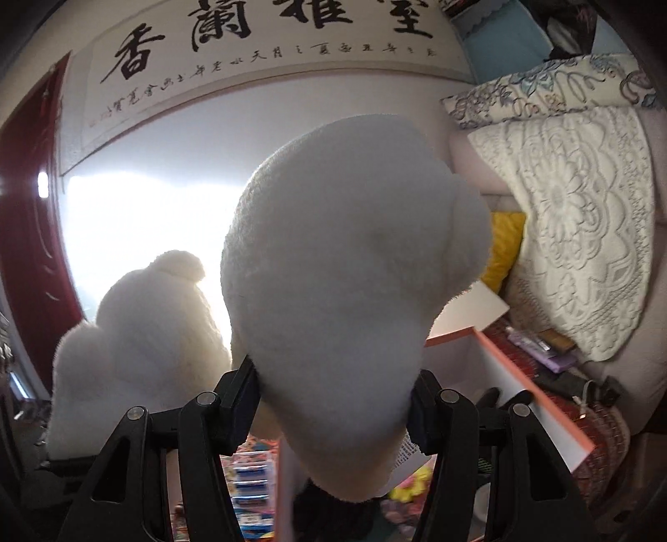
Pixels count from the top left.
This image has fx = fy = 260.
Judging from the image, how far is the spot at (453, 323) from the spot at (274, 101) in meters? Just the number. 0.86
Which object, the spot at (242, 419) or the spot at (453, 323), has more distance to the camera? spot at (453, 323)
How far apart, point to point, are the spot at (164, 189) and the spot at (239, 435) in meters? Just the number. 0.94
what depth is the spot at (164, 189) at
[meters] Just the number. 0.73
